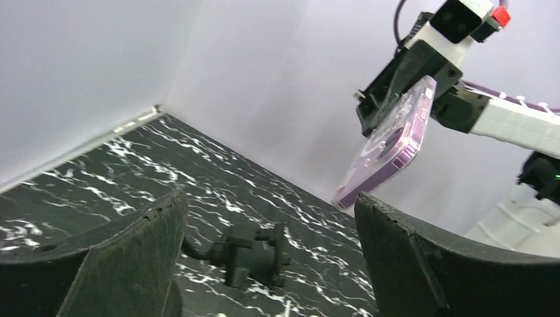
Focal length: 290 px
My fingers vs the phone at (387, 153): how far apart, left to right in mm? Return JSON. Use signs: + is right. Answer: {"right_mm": 71}
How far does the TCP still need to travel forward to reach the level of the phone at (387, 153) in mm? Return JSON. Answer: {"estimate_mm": 32}
